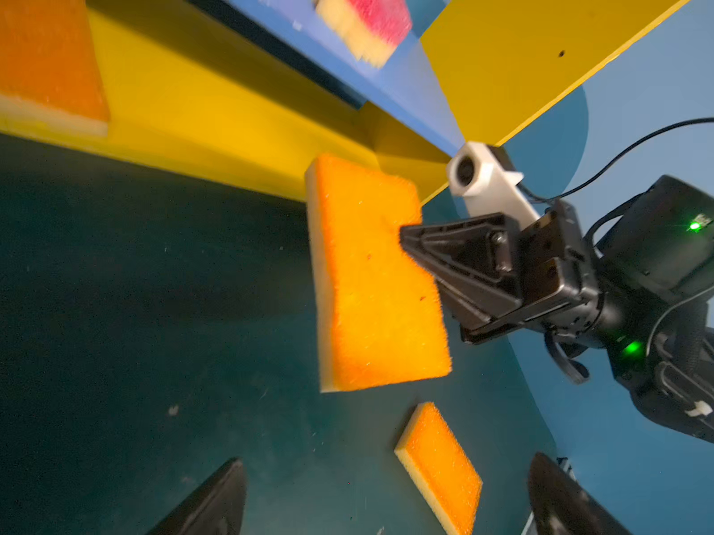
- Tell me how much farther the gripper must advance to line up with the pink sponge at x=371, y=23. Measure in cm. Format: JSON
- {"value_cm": 20.5}
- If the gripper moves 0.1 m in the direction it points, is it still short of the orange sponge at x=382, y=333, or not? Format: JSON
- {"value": false}
